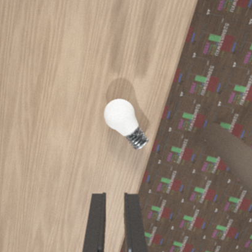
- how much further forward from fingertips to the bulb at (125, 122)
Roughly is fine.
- ~2 inches.
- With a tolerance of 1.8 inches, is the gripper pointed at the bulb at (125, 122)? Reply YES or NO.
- YES.
